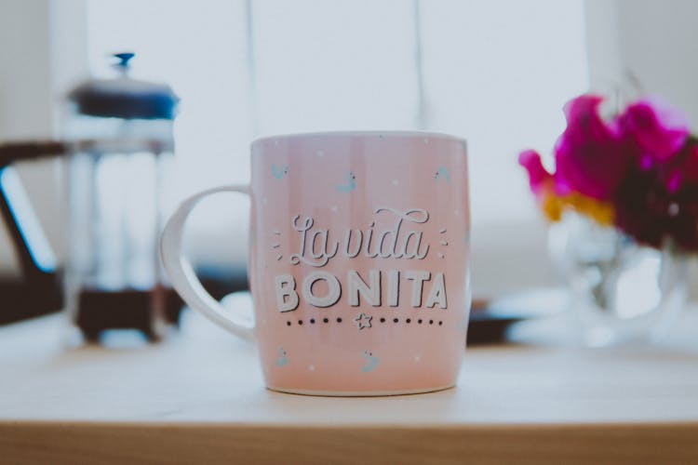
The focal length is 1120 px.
Along the viewing direction, how far away is the french press?
a: 29 inches b: 61 inches c: 14 inches
-> a
The pink ceramic mug — depth?
a: 9 inches b: 19 inches
-> b
Tell me whether the spot at x=75, y=193 is closer to the camera than the mug rim.
a: Yes b: No
-> b
Estimate the distance between the camera and the french press lid.
a: 28 inches b: 18 inches
-> a
